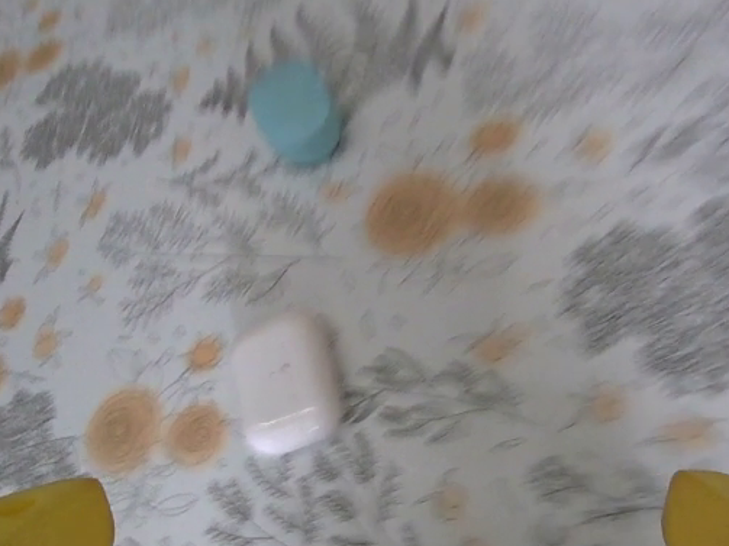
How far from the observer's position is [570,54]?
0.910 feet

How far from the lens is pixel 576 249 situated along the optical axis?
23.6 cm

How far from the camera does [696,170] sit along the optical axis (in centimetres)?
23.3

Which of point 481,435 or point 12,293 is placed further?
point 12,293

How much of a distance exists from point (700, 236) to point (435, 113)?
0.14 meters

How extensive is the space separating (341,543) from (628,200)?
0.18 meters

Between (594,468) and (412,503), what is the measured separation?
7.0cm

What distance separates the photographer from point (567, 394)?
0.21 meters

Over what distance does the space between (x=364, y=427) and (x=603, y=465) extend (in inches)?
3.68

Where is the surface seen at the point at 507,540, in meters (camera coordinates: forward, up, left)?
(0.200, -0.097, -0.052)

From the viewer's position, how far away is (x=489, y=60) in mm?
292

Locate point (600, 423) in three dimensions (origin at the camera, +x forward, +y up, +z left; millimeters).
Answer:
(206, -56, -88)

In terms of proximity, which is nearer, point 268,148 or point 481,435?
point 481,435

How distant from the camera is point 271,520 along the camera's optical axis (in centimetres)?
23.1

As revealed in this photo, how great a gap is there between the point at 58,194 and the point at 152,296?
117 millimetres

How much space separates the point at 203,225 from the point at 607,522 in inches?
9.34

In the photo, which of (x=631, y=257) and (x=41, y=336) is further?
(x=41, y=336)

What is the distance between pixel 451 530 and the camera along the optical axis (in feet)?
0.68

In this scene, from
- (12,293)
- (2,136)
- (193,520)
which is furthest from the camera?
(2,136)

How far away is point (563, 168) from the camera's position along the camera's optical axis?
254 mm

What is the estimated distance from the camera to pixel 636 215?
0.766 ft

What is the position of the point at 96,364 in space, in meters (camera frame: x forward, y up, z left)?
(0.295, -0.047, 0.139)

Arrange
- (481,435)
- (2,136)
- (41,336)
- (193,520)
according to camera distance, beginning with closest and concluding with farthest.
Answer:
(481,435) → (193,520) → (41,336) → (2,136)
